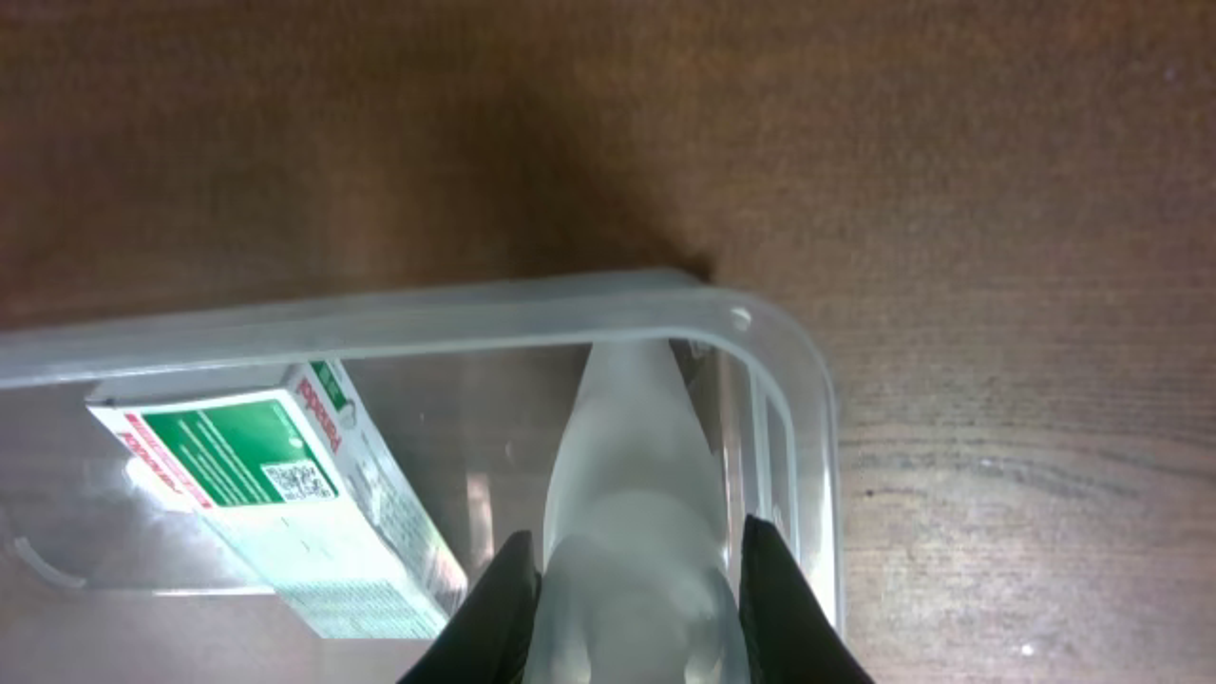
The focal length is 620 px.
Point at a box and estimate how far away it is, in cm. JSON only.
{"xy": [255, 439], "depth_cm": 14.4}
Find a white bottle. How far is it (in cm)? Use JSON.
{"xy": [665, 563], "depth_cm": 8.3}
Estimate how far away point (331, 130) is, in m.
0.19
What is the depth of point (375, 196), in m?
0.20
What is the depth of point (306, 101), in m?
0.19
